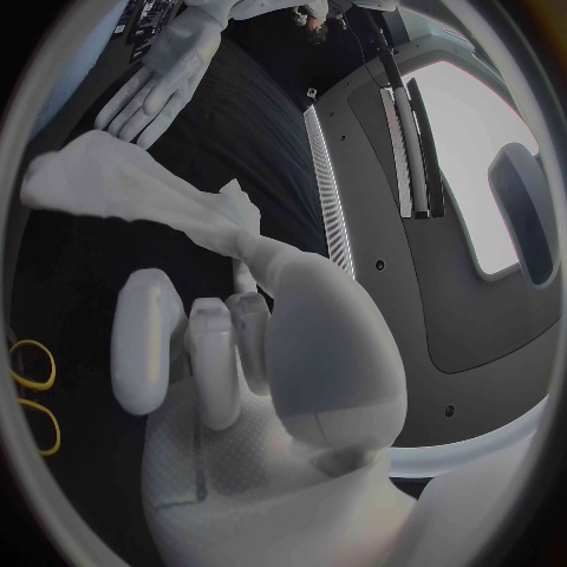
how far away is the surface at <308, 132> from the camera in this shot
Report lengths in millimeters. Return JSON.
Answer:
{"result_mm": 2070}
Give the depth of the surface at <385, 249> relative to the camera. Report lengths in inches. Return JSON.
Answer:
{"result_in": 45.4}
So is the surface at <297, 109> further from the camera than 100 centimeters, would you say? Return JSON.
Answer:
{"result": true}
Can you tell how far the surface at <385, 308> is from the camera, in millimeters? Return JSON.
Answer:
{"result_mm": 1097}
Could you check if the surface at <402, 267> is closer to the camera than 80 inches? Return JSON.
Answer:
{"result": true}
